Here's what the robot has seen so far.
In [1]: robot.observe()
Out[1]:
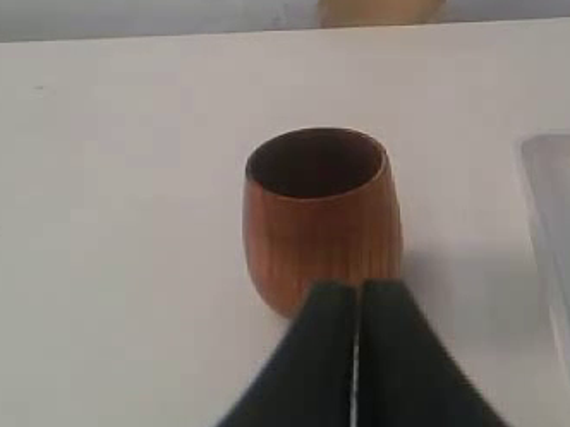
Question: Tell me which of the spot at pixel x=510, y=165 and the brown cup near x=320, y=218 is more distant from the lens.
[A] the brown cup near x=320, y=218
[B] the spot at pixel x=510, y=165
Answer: [B]

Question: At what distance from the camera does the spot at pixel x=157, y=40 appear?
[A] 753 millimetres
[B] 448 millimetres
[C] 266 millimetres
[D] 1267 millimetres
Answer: [A]

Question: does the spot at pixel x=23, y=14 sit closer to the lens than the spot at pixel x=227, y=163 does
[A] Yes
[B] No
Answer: [B]

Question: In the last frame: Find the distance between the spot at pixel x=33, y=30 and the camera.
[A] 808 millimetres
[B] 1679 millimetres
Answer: [A]

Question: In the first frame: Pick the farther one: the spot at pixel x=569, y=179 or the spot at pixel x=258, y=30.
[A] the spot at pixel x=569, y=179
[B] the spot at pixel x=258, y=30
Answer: [B]

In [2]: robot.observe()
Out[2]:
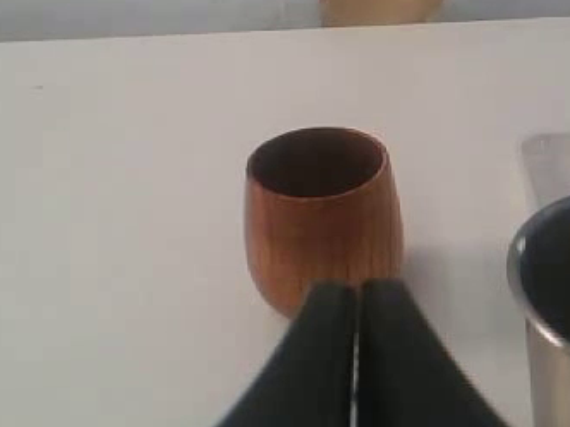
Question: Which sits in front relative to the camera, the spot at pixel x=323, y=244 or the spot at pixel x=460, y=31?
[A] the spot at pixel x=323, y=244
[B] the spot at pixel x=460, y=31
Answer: [A]

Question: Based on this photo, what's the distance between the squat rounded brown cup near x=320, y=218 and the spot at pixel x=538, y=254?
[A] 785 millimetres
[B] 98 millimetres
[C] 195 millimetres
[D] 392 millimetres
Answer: [B]

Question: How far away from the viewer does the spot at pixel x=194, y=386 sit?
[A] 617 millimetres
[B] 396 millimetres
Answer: [B]

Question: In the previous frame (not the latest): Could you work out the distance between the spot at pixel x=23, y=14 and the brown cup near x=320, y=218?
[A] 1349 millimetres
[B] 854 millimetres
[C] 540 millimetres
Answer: [C]

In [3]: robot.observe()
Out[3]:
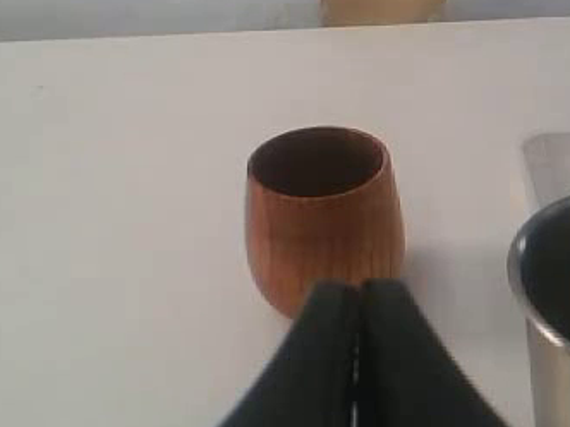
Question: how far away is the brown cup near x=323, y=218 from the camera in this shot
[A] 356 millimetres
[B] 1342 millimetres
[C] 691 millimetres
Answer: [A]

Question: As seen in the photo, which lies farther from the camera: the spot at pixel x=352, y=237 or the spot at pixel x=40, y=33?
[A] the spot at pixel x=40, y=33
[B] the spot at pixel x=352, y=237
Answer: [A]

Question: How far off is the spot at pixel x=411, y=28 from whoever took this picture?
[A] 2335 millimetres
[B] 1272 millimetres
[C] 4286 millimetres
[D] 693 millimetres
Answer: [D]

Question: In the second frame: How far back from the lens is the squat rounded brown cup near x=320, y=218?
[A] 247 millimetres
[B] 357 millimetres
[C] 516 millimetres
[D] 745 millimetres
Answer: [B]

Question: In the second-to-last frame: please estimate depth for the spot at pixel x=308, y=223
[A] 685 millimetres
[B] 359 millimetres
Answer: [B]

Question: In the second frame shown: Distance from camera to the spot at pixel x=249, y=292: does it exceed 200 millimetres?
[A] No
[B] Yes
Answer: [B]

